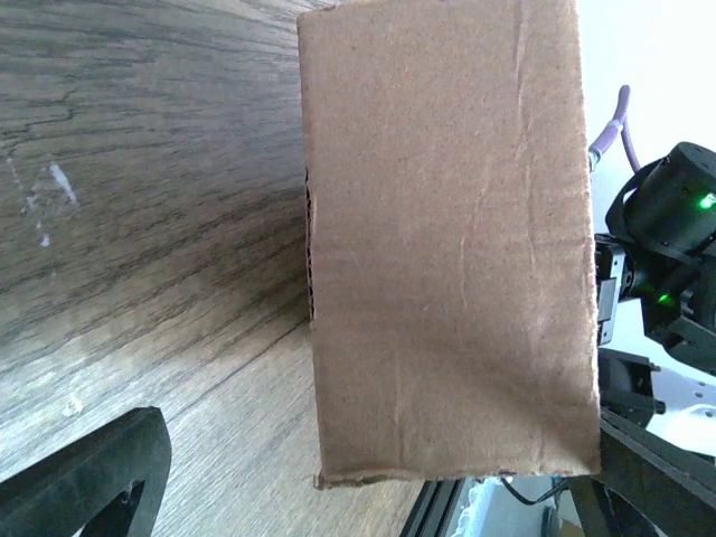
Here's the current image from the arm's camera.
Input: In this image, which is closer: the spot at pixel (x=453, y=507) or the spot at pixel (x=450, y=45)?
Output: spot at pixel (x=450, y=45)
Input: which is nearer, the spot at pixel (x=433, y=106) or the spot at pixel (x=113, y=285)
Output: spot at pixel (x=433, y=106)
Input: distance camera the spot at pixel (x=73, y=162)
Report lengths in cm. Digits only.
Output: 12.6
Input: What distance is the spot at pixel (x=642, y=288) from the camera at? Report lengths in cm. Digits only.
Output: 32.9
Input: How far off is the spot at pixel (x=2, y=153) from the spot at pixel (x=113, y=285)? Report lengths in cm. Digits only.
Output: 4.4
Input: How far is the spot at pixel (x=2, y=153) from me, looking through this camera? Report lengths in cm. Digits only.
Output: 11.1
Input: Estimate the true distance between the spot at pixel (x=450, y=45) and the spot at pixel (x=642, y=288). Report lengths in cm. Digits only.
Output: 32.2
